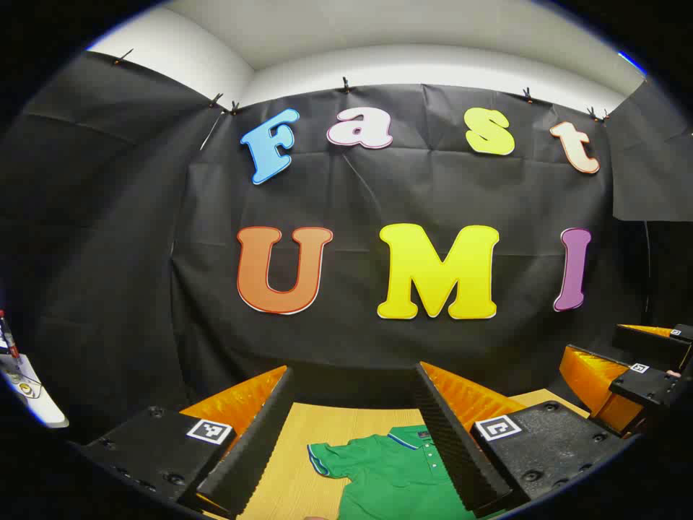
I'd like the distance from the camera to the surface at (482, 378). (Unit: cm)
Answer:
It's roughly 54.1 cm from the lens.
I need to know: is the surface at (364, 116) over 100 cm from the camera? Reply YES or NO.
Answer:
NO
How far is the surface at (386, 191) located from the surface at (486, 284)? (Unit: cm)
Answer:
They're about 40.8 cm apart.
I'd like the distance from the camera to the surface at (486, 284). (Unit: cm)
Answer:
Maybe 56.2 cm.
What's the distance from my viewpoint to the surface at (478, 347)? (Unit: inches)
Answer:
Estimated at 21.8 in.
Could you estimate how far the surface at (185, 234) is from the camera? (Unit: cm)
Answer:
It's roughly 63.6 cm from the lens.
